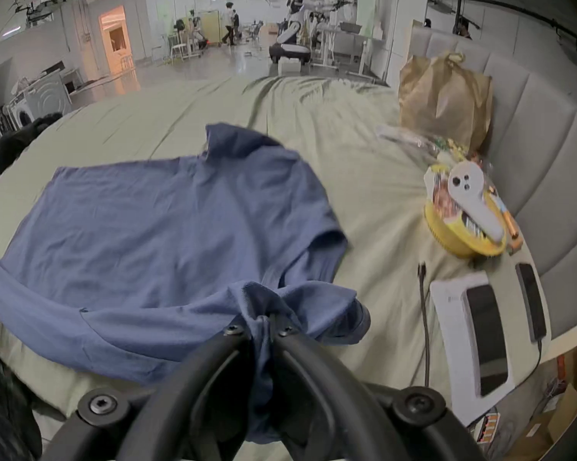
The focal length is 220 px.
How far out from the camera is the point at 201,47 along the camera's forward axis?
437.8 centimetres

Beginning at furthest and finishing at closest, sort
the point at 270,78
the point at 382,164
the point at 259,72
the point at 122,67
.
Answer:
the point at 122,67
the point at 259,72
the point at 270,78
the point at 382,164

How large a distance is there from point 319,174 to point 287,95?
1.412 feet

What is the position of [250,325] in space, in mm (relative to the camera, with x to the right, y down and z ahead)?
(-16, 42, 90)

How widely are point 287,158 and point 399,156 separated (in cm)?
26.7

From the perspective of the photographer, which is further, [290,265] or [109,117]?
[109,117]

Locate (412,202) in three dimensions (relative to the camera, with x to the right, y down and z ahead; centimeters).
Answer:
(22.6, -4.9, 35.6)

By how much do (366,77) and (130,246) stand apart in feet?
12.943

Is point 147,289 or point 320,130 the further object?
point 320,130

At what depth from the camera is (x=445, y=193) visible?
0.297 meters

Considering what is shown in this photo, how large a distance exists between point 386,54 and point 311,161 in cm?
359.3

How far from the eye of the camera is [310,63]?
301.8 cm

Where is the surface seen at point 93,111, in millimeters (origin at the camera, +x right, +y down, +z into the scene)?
(-901, -564, 631)

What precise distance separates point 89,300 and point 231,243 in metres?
0.218

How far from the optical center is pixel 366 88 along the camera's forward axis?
2.521 ft

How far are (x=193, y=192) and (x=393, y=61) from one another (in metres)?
3.436

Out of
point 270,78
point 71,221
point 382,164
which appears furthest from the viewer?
point 270,78

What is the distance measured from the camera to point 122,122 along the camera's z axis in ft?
1.693

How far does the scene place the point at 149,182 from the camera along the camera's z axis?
33.7cm

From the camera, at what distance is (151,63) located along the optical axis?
156.59 inches

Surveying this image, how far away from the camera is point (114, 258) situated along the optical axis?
0.240 metres

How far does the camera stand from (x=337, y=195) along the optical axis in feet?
1.145

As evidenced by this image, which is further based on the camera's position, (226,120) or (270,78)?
(270,78)
